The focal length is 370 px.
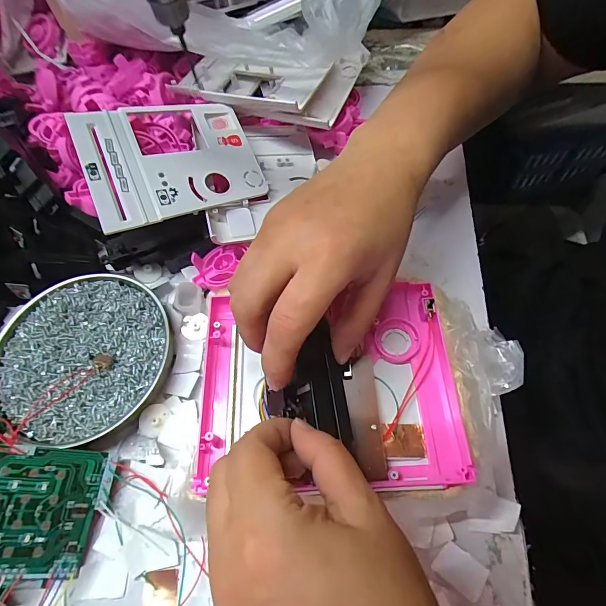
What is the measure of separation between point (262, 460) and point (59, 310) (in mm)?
243

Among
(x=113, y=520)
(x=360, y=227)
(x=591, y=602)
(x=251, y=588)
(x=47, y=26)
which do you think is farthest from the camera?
(x=47, y=26)

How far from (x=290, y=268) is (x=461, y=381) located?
0.459ft

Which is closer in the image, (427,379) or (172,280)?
(427,379)

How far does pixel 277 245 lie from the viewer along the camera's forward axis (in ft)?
0.63

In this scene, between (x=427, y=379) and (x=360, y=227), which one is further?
(x=427, y=379)

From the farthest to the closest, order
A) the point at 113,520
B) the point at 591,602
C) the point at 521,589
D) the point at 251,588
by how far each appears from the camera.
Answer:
1. the point at 591,602
2. the point at 113,520
3. the point at 521,589
4. the point at 251,588

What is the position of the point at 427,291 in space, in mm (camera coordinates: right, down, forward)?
(90, -8, 268)

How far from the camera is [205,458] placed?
23.4 centimetres

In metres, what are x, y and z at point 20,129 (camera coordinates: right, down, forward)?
(-0.280, -0.172, 0.370)

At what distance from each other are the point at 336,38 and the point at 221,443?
358 millimetres

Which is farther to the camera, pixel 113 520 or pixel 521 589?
pixel 113 520

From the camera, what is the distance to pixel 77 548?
9.30 inches

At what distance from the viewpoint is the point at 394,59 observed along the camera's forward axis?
1.483 feet

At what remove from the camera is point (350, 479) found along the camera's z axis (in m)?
0.16

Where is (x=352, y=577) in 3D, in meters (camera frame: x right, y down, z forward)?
(0.017, 0.093, 0.127)

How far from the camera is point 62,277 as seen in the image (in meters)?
0.31

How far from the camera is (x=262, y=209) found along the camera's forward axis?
13.30 inches

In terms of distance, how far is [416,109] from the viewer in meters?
0.22

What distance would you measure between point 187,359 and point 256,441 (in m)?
0.14

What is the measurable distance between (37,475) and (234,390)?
132 millimetres

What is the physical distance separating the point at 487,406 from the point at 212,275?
228mm

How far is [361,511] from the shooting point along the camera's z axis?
0.489ft
